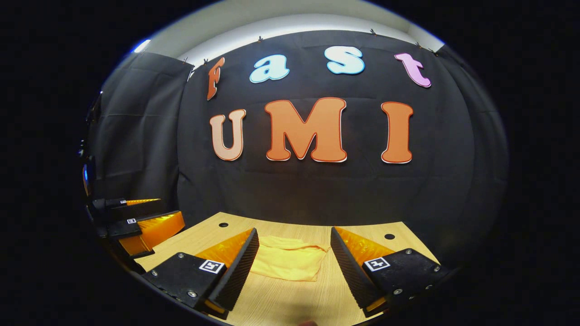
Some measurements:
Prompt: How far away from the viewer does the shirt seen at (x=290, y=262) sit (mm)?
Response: About 390 mm from the camera.

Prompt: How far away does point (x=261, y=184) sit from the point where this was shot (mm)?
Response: Estimated at 708 mm.

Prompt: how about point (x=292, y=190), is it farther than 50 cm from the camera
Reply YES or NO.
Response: YES

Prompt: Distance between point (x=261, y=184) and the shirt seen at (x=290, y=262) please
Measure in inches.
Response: Close to 17.2 in.

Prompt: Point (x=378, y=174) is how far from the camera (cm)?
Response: Depth: 54.2 cm.

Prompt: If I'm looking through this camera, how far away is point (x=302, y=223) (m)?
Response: Roughly 0.703 m from the viewpoint.

